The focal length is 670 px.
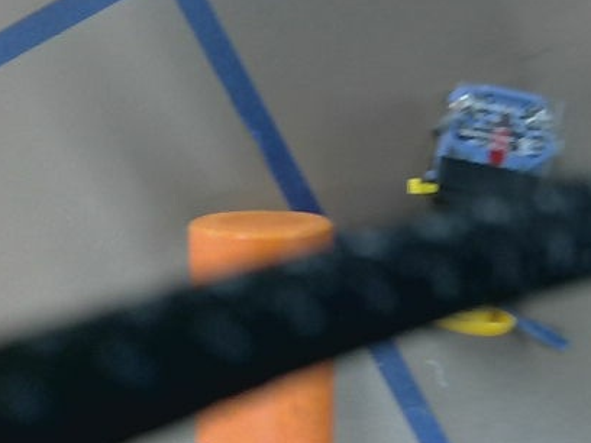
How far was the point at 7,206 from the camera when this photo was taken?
0.812 feet

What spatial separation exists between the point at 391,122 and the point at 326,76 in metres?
0.027

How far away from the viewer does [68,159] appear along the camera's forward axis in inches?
9.56

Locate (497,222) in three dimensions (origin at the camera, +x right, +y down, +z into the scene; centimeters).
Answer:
(6.4, 0.0, 20.9)

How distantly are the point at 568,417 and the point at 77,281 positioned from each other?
185mm

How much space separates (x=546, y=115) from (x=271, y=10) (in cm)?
9.7

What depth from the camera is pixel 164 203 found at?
24.2 centimetres

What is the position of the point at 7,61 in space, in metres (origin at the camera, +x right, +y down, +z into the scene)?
(-0.098, -0.055, 0.240)

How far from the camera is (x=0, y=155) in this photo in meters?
0.245

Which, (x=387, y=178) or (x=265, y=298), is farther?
(x=387, y=178)

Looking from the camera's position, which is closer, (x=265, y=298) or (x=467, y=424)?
(x=265, y=298)

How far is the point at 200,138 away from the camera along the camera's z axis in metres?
0.237

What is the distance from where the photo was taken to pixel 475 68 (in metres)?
0.224

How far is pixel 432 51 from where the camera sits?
0.225m

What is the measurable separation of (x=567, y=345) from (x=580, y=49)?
104mm

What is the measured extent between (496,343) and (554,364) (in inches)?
0.89

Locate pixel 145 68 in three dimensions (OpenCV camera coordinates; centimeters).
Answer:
(-5.1, -5.2, 23.5)

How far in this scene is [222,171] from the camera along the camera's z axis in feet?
0.781

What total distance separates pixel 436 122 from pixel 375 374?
0.307 ft

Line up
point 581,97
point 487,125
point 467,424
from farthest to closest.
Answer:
point 467,424, point 581,97, point 487,125

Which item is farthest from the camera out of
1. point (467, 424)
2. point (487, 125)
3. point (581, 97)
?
point (467, 424)

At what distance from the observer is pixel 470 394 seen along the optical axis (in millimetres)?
242

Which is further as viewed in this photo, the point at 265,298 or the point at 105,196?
the point at 105,196
